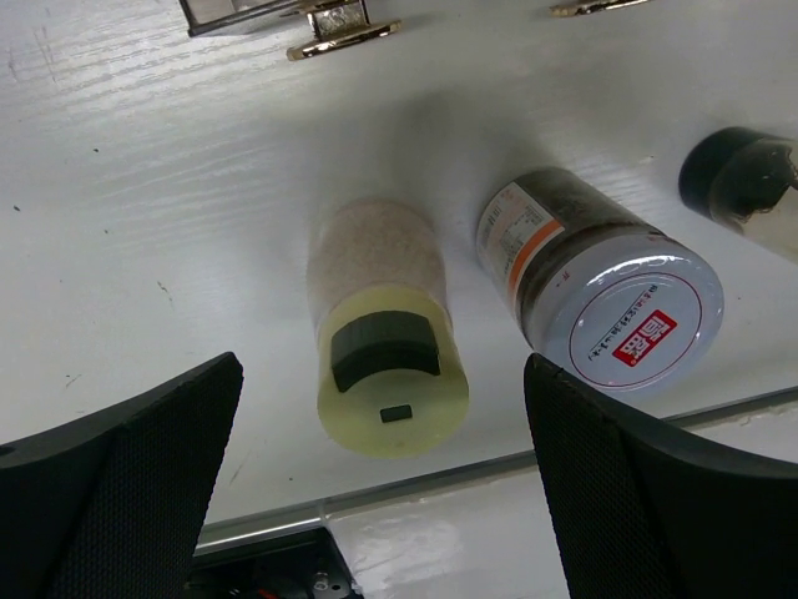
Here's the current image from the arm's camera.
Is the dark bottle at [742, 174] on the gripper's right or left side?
right
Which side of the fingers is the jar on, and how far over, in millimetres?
right 75
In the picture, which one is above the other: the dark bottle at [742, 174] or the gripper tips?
the dark bottle at [742, 174]
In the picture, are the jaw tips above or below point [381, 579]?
above
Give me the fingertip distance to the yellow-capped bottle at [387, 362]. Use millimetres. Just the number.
9
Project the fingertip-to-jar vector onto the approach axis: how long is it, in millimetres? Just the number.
15
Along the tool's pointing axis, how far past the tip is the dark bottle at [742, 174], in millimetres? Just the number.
92
